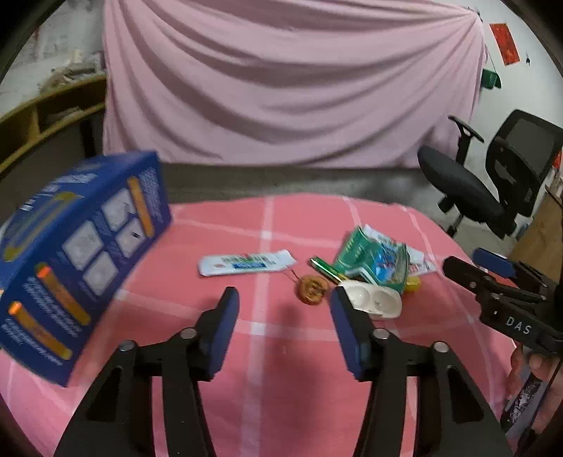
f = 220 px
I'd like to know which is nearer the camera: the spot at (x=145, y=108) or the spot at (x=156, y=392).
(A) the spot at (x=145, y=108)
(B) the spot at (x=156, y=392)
(B) the spot at (x=156, y=392)
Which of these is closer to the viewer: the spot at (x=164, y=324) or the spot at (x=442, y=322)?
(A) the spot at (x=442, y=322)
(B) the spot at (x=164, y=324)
(B) the spot at (x=164, y=324)
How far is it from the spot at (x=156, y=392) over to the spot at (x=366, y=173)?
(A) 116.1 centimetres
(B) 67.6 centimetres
(A) 116.1 centimetres
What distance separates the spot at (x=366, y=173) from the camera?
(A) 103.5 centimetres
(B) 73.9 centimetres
(A) 103.5 centimetres
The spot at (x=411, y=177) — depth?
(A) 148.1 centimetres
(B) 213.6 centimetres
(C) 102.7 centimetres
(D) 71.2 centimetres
(C) 102.7 centimetres
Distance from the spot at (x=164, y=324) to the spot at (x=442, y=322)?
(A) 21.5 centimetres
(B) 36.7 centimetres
(A) 21.5 centimetres
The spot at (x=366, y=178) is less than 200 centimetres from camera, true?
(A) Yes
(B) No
(A) Yes
